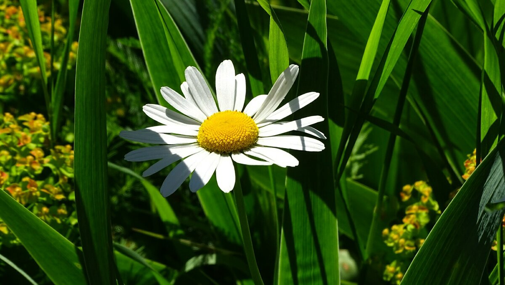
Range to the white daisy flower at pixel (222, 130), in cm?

Its depth is about 20.3 centimeters.

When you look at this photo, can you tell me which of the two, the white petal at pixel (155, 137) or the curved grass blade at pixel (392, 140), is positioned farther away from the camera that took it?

The curved grass blade.

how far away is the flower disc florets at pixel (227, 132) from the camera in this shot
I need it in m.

About 0.202 meters.

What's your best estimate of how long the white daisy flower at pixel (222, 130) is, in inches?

2.4 inches, roughly.

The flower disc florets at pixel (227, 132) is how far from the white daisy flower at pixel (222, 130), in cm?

Around 0.2 centimeters.

